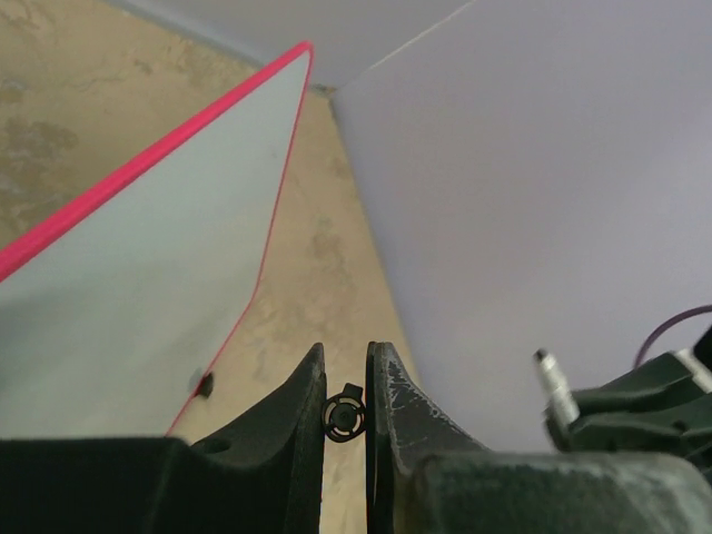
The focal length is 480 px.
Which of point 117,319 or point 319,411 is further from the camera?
point 117,319

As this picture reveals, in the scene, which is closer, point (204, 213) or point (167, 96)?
point (204, 213)

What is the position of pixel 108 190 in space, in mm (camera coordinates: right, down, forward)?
(-91, -28, 181)

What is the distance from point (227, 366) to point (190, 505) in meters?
0.513

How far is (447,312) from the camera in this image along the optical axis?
33.92 inches

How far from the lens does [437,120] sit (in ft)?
2.819

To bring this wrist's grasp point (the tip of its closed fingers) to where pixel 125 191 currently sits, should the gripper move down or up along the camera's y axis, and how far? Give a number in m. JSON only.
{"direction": "up", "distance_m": 0.056}

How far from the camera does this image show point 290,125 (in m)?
0.397

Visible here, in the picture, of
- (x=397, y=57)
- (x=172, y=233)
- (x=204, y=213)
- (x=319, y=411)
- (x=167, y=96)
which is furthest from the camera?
(x=397, y=57)

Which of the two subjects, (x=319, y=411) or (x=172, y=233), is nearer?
(x=319, y=411)

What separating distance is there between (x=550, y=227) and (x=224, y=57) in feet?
1.847

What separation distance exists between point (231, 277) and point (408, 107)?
1.953 feet

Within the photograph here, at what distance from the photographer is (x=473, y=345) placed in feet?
2.746

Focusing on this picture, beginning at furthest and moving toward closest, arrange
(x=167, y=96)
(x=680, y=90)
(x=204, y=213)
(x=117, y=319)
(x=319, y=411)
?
(x=680, y=90)
(x=167, y=96)
(x=204, y=213)
(x=117, y=319)
(x=319, y=411)

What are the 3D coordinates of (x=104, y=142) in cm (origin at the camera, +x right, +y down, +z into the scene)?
(-25.4, -12.5, 49.6)

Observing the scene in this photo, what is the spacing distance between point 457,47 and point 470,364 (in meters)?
0.561

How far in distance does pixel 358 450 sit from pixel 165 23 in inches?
24.54

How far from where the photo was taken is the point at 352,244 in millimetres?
818

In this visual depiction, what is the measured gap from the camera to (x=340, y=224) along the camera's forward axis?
0.808 m

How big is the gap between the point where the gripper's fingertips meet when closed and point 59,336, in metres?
0.122

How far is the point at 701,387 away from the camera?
290 millimetres

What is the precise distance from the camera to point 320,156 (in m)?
0.827

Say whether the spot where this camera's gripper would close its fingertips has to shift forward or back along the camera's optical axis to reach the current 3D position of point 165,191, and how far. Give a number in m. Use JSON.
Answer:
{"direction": "forward", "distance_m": 0.078}

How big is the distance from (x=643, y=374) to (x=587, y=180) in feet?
1.657

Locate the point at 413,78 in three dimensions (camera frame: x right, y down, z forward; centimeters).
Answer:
(10.7, -34.9, 88.3)

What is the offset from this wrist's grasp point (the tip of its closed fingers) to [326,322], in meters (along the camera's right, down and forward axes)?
(-0.042, 0.053, 0.542)

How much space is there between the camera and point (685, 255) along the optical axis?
0.656 metres
